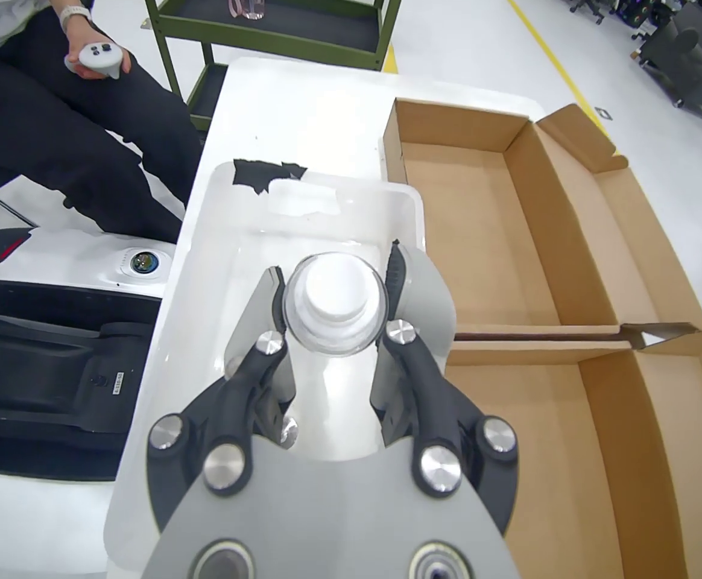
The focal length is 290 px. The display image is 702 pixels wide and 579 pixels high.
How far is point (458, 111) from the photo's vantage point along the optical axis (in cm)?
37.9

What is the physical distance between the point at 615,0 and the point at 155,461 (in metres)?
4.71

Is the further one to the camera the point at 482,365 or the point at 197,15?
the point at 197,15

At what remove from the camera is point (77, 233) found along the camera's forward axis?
1.786 ft

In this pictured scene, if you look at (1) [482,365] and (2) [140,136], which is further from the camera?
(2) [140,136]

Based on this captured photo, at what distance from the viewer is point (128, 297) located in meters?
0.51

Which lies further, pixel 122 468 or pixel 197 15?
pixel 197 15

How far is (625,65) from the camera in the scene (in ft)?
6.85

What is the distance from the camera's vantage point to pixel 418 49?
1.59 metres

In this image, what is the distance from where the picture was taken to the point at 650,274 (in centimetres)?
41.2

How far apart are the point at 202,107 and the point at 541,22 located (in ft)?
9.46

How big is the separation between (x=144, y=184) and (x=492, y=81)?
76.42 inches

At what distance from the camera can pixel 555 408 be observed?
0.31 m

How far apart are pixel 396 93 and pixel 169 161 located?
0.50 meters

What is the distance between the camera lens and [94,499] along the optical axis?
41.7 cm

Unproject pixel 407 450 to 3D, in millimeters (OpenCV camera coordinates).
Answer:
(12, 35, 64)

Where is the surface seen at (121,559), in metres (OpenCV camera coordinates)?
(-0.127, 0.151, 0.150)

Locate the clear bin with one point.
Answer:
[366, 208]
